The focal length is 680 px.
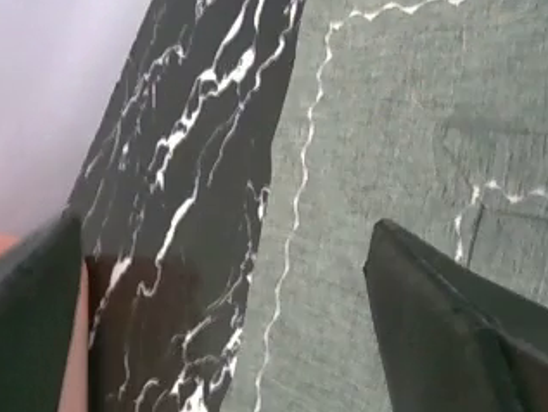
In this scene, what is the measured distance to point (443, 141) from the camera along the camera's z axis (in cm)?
26.3

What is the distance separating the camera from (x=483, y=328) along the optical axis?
89mm

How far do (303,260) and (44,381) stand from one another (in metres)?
0.199

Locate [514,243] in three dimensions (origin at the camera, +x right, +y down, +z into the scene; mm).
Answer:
(80, 12, 235)

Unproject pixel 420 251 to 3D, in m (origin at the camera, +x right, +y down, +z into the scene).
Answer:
(0.025, 0.008, 0.121)

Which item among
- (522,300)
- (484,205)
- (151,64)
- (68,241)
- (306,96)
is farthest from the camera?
(151,64)

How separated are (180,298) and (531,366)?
31.9cm

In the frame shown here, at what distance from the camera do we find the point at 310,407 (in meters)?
0.293

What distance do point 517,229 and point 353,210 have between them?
0.248 ft

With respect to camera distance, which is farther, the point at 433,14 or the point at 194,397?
the point at 194,397

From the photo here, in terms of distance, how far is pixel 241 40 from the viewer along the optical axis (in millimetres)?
379

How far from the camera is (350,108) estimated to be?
0.303 m

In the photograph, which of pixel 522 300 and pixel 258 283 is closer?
pixel 522 300

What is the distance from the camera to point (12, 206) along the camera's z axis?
0.582 metres

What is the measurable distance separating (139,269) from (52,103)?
8.00 inches

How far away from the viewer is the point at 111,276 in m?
0.449

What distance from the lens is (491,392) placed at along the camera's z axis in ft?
0.275

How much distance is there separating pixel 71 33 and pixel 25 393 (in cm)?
46.6

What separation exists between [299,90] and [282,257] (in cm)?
8.1

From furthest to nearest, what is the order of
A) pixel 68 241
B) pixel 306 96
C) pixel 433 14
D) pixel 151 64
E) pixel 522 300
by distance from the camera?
1. pixel 151 64
2. pixel 306 96
3. pixel 433 14
4. pixel 68 241
5. pixel 522 300

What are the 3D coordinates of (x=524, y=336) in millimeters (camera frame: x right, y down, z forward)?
(30, 16, 86)

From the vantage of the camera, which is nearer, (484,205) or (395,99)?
(484,205)

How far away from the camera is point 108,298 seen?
448mm
